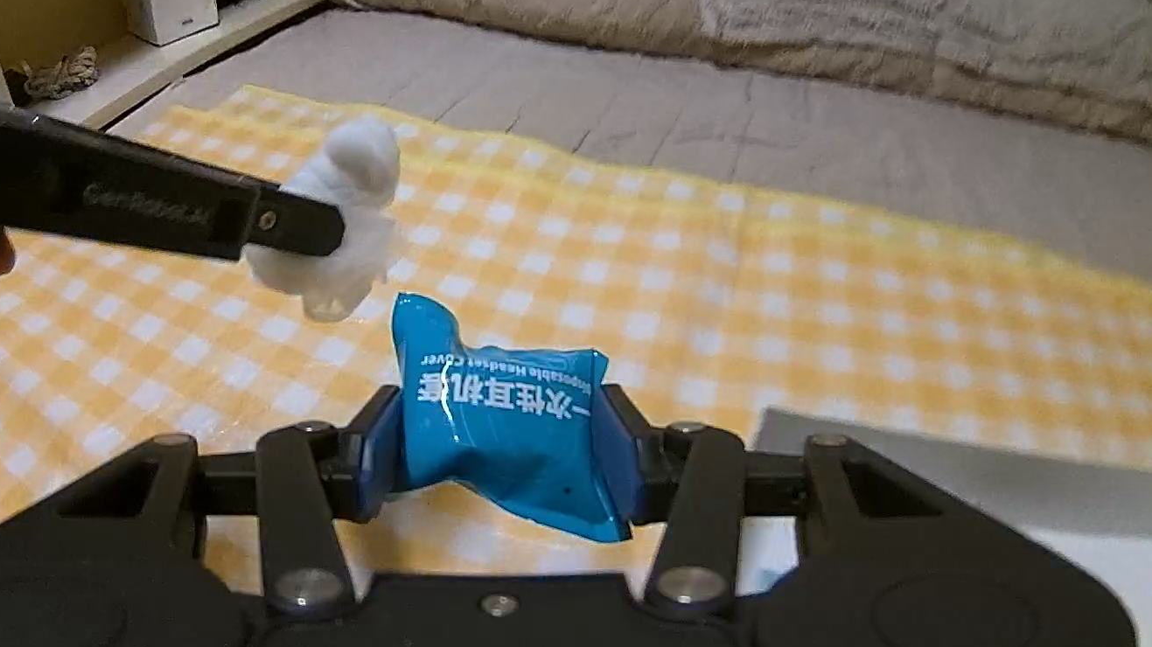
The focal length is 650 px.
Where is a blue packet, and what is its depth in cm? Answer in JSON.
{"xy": [498, 422], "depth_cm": 12.1}
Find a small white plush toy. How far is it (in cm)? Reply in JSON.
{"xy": [352, 173], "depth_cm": 20.4}
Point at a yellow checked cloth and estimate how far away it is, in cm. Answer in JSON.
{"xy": [726, 303], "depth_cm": 37.6}
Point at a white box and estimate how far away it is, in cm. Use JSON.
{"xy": [172, 3], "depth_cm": 68.4}
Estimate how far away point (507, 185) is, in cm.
48.2
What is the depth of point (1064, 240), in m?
0.394
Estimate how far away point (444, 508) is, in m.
0.275
